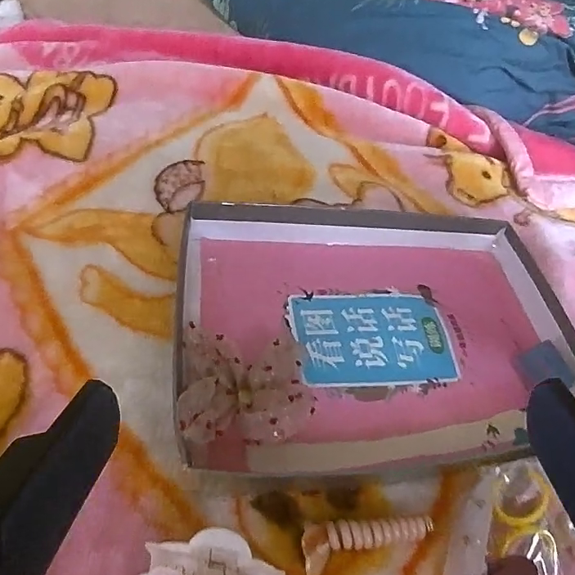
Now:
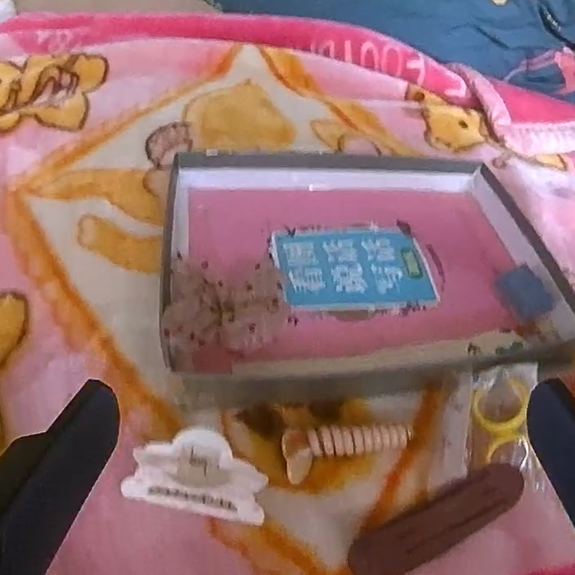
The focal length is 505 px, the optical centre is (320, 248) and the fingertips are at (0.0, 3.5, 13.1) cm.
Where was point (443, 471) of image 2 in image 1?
[463, 569]
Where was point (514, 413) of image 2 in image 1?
[534, 507]
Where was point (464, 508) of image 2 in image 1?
out of view
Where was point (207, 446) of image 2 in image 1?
[225, 547]
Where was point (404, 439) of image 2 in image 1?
[422, 532]
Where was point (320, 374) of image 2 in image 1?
[338, 464]
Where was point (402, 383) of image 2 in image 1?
[421, 470]
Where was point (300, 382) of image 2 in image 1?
[318, 473]
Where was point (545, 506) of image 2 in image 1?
out of view
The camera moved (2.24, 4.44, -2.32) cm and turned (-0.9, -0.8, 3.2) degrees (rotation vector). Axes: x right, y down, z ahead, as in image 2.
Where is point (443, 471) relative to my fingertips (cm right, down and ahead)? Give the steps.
Same point in image 1: (463, 569)
Lens distortion: too large to triangulate
Depth by eye ≈ 27.9 cm
Right of the camera ≈ 7.5 cm
Down from the camera ≈ 13.5 cm
From the fingertips = (right, down, depth) - fingertips = (7.5, 13.5, 27.9) - (0.0, 3.5, 13.1) = (7.5, 10.0, 14.8) cm
Between the fingers? no
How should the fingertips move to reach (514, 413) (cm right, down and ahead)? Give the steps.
Same point in image 1: (534, 507)
Lens distortion: too large to triangulate
Depth by eye ≈ 28.0 cm
Right of the camera ≈ 11.9 cm
Down from the camera ≈ 10.0 cm
From the fingertips = (right, down, depth) - fingertips = (11.9, 10.0, 28.0) - (0.0, 3.5, 13.1) = (11.9, 6.5, 14.9) cm
Between the fingers? no
